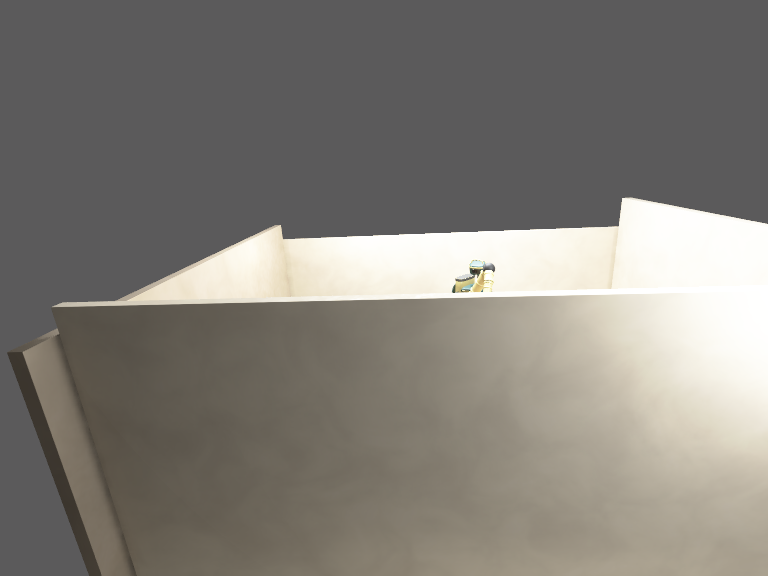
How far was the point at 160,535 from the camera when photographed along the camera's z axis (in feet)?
7.837

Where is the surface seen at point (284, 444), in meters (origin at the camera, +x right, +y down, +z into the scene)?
(-0.516, 0.812, 2.114)

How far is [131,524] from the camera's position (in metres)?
2.381

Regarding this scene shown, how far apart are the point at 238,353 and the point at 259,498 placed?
0.882 m

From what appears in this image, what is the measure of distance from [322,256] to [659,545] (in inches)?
171.25

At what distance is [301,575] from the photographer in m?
2.393

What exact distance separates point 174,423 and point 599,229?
4928 millimetres

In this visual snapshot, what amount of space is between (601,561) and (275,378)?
78.09 inches

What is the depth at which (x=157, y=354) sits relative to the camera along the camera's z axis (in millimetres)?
2010

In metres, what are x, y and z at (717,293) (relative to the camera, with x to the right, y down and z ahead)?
(1.386, 0.023, 1.694)

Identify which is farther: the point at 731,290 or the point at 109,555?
the point at 109,555

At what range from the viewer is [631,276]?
15.432 feet

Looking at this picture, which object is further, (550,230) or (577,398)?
(550,230)

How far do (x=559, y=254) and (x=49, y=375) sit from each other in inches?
198.45

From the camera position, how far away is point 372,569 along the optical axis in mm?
2332

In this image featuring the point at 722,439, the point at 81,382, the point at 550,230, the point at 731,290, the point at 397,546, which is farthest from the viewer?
the point at 550,230

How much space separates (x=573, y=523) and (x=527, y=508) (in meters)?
0.254

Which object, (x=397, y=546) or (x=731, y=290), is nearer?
(x=731, y=290)

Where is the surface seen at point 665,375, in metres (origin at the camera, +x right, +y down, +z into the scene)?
(1.260, 0.392, 1.824)

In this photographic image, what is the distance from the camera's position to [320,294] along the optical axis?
5.570 m

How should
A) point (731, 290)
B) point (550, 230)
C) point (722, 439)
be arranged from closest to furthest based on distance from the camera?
point (731, 290)
point (722, 439)
point (550, 230)

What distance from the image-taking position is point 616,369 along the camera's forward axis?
1.835 m

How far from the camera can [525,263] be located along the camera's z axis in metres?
5.207
